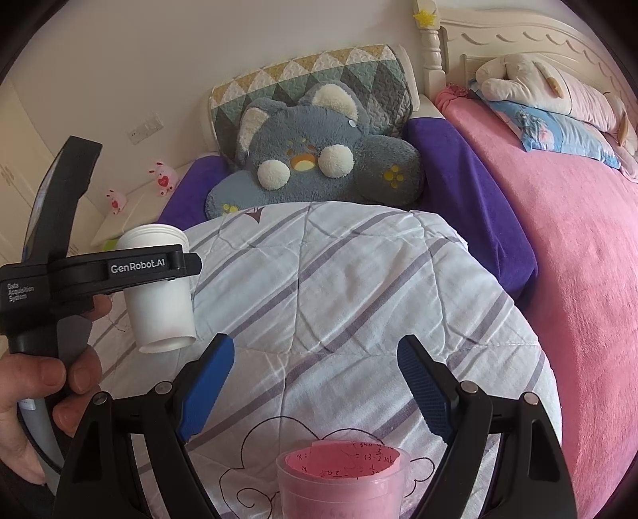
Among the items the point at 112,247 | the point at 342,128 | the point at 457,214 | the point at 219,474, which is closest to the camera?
the point at 219,474

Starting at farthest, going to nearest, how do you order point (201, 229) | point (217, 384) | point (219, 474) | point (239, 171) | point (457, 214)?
point (239, 171)
point (457, 214)
point (201, 229)
point (219, 474)
point (217, 384)

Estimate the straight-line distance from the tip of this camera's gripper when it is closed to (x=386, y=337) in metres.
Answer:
0.05

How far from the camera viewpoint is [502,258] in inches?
11.90

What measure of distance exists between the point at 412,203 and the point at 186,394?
0.65 metres

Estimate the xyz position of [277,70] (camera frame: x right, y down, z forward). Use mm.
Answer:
(-123, -674, 605)

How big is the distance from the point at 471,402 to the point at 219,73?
1.13 metres

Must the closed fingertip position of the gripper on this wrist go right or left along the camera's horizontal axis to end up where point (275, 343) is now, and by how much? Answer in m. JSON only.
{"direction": "left", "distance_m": 0.030}

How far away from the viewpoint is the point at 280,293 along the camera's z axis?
19.8 cm

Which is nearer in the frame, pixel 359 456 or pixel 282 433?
pixel 359 456

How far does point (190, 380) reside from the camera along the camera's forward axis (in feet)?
0.25

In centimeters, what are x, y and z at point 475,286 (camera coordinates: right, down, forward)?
(12.0, 0.9, 15.5)

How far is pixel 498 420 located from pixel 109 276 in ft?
0.57

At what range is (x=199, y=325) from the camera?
20.2 centimetres

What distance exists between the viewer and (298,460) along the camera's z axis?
3.78 inches

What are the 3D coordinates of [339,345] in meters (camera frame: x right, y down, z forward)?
(0.017, 0.049, 0.161)

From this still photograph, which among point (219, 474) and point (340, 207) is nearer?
point (219, 474)

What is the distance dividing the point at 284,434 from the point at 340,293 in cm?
10.9

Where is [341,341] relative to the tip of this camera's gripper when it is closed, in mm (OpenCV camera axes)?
(17, 9, 34)

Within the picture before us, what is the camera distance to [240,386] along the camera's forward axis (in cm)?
16.3

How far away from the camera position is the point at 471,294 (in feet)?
0.50

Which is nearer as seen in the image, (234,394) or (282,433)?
(282,433)

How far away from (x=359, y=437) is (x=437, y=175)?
0.50m

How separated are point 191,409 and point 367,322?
12.6cm

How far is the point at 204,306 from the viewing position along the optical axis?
8.34 inches

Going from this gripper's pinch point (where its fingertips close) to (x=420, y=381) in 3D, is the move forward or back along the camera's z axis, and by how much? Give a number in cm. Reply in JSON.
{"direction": "back", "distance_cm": 4.4}

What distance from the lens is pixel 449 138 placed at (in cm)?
48.4
